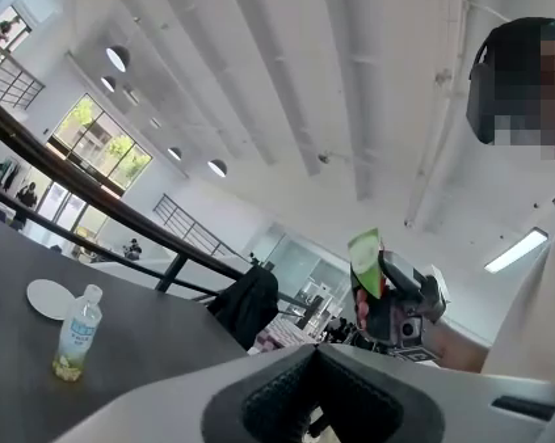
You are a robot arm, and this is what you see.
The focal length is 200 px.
For pixel <282, 379> and pixel <416, 303>, which is farther from the camera?

Pixel <416, 303>.

Please compare pixel <369, 382> and pixel <433, 324> and say which is nearer to the camera.

Pixel <369, 382>.

what is distance of pixel <408, 295> to the camera
(in centimetres)

23.0 cm.

Give the 3D distance separating pixel <408, 295> and pixel <416, 303>. (in centimetres)

2.0 cm.

What's the depth of pixel <369, 316> in this frame, in centimetres?

25.4 cm.

Find the depth of pixel <375, 285>. (in centimetres)

22.2 cm.

Kindly provide the distance between pixel <375, 285> and pixel <282, 379>. (in centimetres)

20.0 cm.

